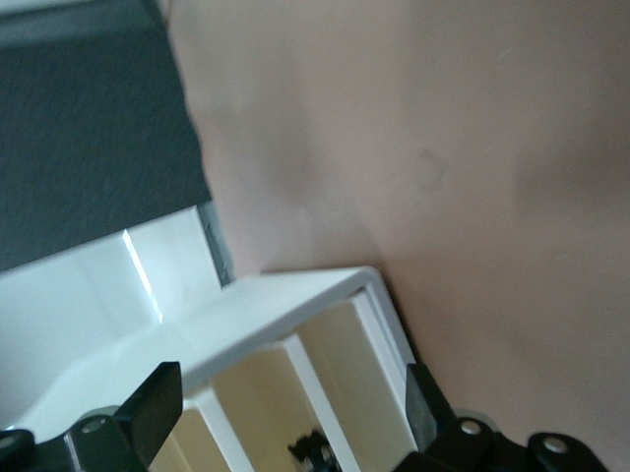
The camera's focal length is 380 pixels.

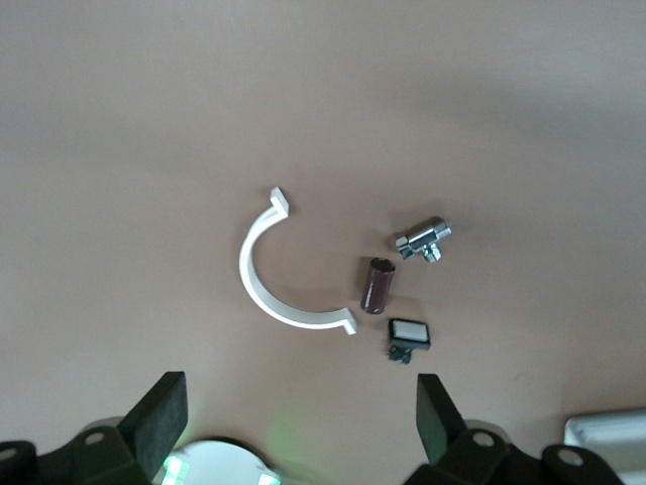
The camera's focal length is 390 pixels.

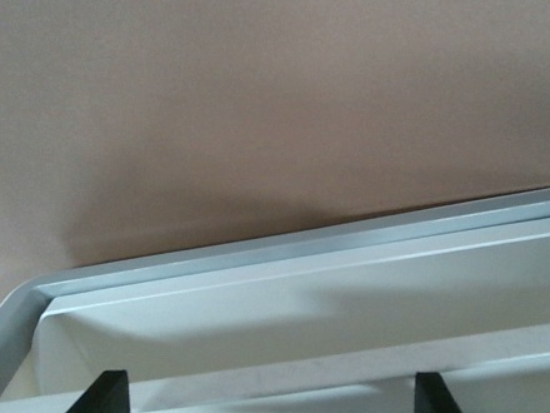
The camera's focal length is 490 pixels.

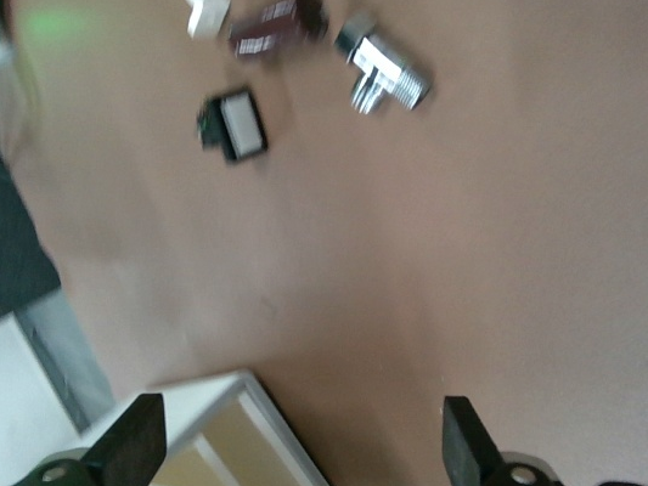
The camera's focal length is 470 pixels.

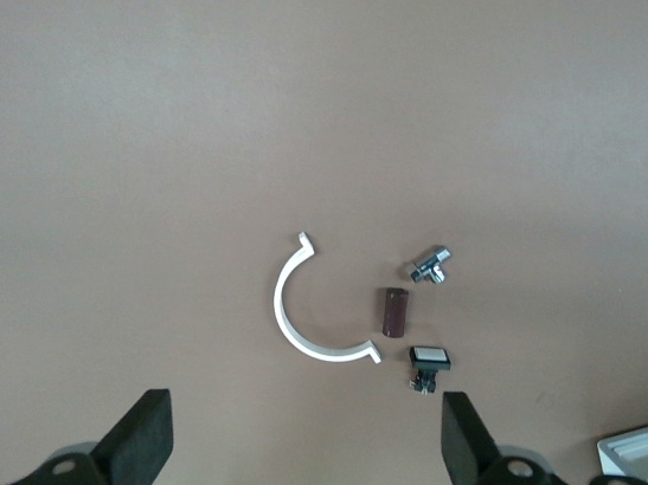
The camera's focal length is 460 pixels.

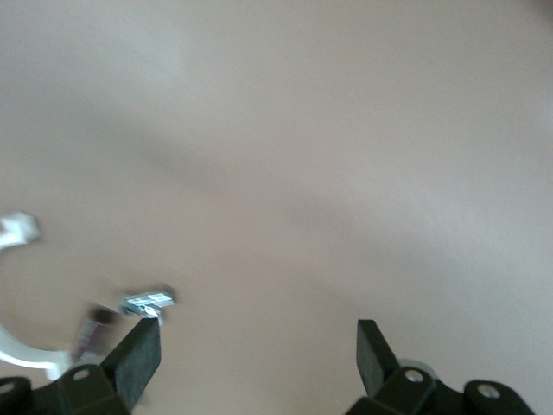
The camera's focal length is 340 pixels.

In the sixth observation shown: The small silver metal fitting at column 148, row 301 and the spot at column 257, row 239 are 0.14 m apart.
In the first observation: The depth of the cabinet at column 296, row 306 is 0.27 m.
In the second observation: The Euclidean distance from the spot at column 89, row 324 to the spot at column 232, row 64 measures 0.40 m.
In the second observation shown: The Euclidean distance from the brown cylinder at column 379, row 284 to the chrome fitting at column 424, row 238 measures 0.07 m.
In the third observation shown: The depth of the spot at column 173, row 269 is 0.23 m.
